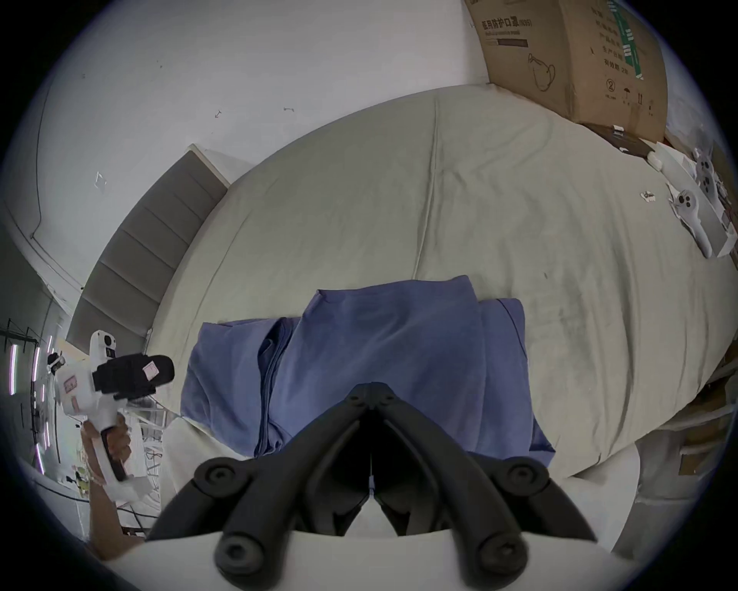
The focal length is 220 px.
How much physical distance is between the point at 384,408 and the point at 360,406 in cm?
1.0

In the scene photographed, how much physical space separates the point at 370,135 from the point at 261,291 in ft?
1.600

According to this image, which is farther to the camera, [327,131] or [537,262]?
[327,131]

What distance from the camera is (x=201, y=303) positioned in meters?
0.400

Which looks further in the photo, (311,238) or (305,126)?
(305,126)

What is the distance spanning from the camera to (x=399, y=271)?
23.1 cm

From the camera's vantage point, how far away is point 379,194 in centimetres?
31.7

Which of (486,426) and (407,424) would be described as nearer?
(407,424)

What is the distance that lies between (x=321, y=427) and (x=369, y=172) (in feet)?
1.335

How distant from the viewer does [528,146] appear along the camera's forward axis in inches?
10.08

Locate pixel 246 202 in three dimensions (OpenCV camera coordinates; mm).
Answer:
(-406, -311, 610)

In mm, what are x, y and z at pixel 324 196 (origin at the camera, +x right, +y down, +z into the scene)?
(-84, -189, 384)

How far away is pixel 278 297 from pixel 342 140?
0.540 m

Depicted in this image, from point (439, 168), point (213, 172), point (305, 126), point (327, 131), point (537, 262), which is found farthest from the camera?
point (213, 172)

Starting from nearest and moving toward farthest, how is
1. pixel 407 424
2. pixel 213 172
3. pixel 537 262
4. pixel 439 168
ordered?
pixel 407 424, pixel 537 262, pixel 439 168, pixel 213 172

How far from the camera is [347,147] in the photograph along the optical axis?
1.619 feet

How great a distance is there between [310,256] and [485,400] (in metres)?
0.276

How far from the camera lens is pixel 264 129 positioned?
81.5 cm

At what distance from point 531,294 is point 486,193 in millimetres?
154

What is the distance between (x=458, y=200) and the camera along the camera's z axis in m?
0.250

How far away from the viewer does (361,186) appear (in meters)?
0.352

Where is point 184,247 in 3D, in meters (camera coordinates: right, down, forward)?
(-0.860, -0.227, 0.765)

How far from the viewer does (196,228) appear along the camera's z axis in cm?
83.2
